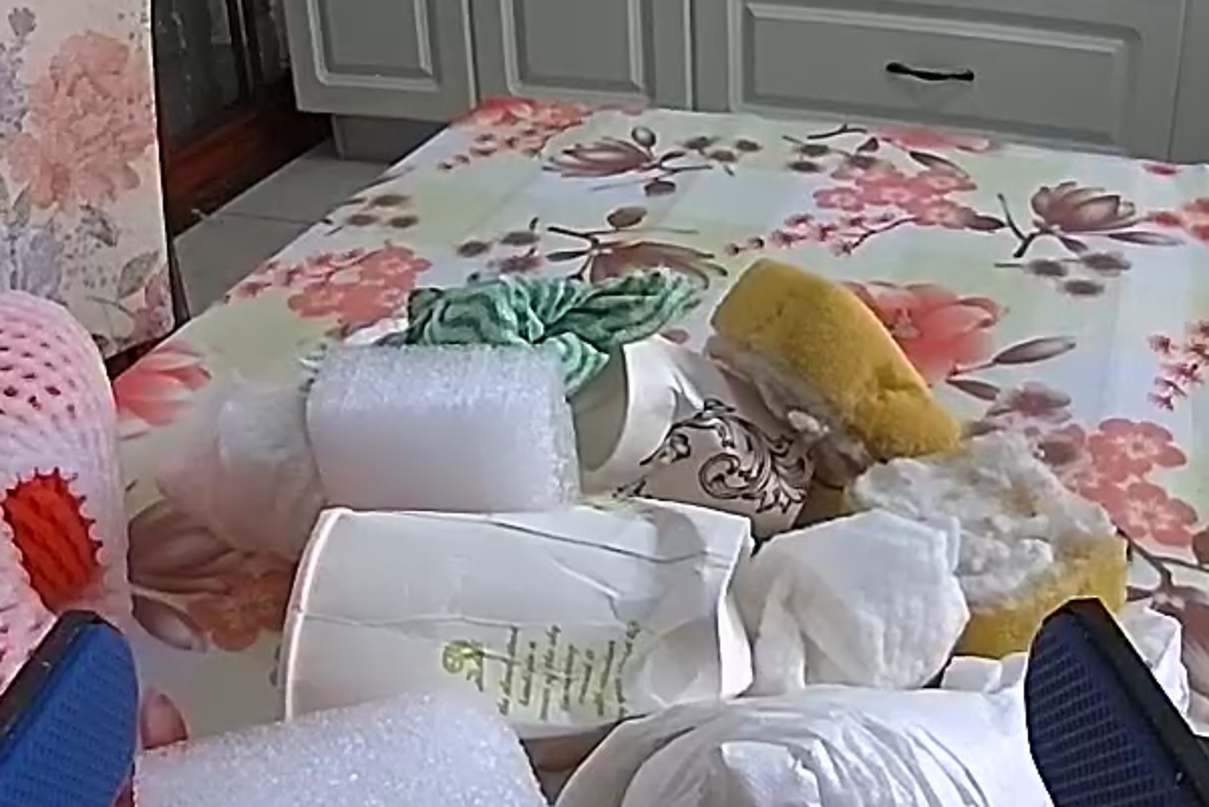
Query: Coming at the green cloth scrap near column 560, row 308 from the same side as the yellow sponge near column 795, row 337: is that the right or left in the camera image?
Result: Right
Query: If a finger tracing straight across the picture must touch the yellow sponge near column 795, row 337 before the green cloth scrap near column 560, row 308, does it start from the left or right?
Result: Right
